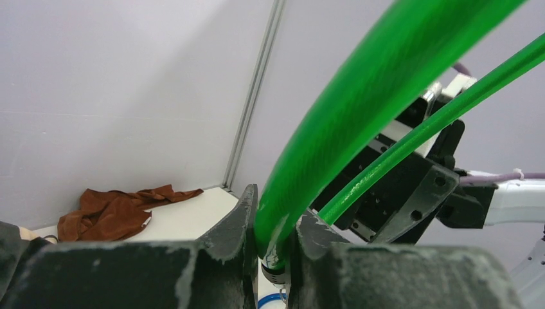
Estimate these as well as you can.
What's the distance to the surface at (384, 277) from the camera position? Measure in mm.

32 mm.

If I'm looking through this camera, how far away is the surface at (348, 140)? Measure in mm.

70 mm.

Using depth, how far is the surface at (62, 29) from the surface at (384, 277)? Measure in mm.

665 mm.

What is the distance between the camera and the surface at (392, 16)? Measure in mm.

59 mm.

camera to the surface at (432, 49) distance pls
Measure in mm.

57 mm.

